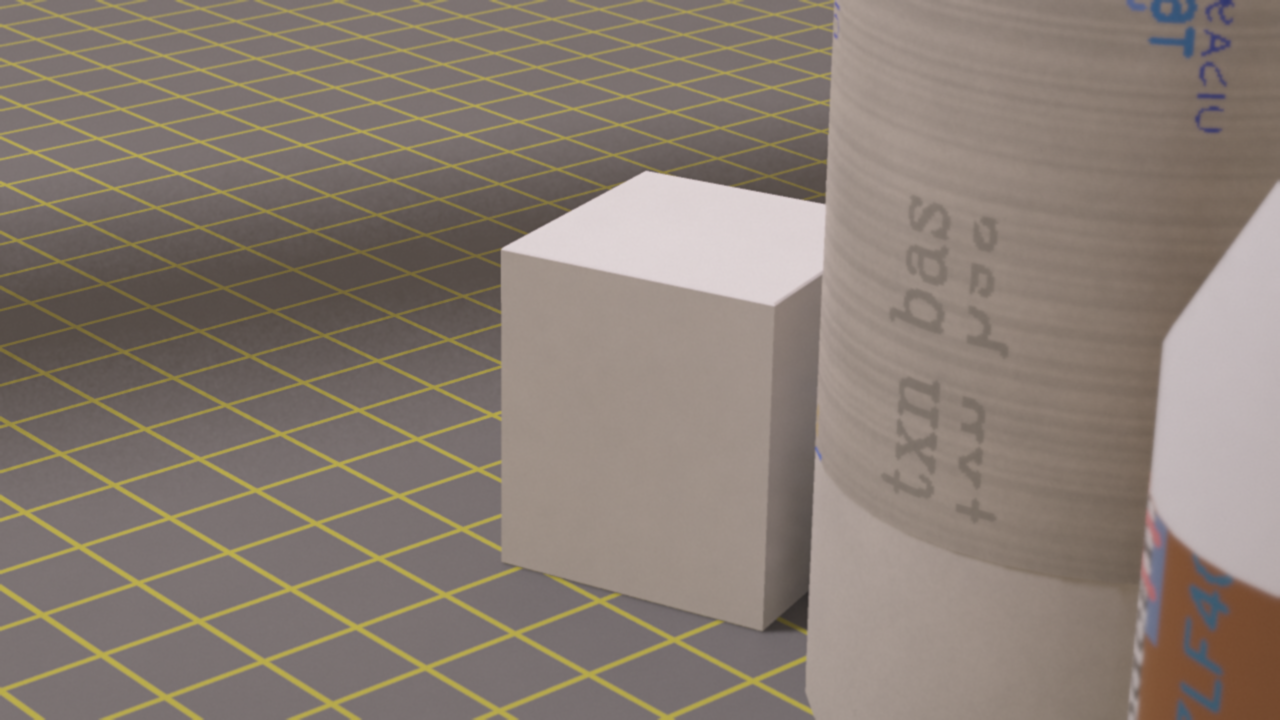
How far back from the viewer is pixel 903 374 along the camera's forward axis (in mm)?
375

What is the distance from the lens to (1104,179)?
0.349 meters

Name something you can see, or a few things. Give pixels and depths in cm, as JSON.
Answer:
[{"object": "block", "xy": [665, 396], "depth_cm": 43.4}]

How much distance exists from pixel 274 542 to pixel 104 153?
0.732ft

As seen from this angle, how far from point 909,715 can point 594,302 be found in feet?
0.284

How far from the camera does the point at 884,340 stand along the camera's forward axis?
1.235ft

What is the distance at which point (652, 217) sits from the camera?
0.456m

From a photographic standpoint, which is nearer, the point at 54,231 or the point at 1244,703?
the point at 1244,703

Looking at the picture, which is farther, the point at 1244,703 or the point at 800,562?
the point at 800,562

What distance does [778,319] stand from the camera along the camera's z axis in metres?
0.422

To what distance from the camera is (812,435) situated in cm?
44.2

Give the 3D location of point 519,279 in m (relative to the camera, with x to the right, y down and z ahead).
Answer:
(-0.019, -0.013, 0.441)

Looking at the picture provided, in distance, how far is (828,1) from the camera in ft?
2.662

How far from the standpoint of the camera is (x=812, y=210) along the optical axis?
46.1 centimetres

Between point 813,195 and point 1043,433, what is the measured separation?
0.285 meters

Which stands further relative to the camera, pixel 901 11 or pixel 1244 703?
pixel 901 11

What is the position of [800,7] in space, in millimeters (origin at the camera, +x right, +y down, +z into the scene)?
(46, -102, 804)

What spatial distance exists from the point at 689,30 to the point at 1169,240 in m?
0.439
